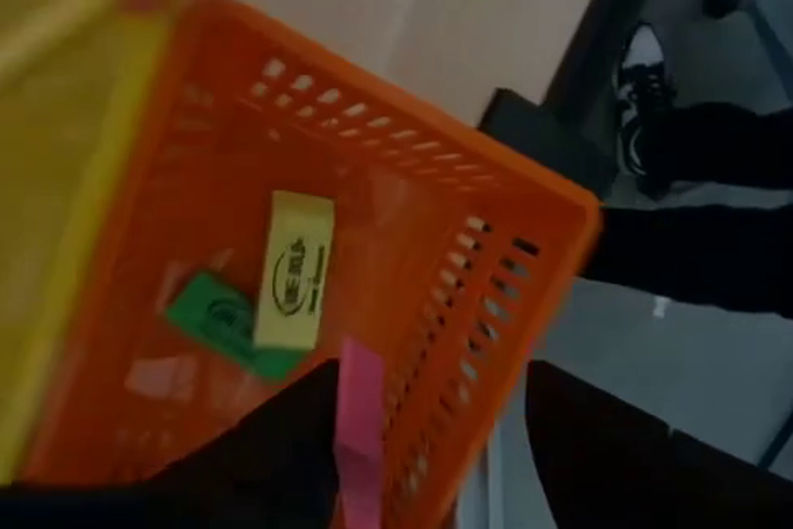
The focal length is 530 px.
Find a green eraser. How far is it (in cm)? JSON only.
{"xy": [221, 320], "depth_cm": 17.3}
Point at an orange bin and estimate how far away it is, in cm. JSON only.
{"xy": [243, 209], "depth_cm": 17.2}
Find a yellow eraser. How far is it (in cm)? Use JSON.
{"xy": [291, 270], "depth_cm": 17.0}
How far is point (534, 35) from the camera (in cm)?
18.9
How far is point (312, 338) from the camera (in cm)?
18.1
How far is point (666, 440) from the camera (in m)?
0.07
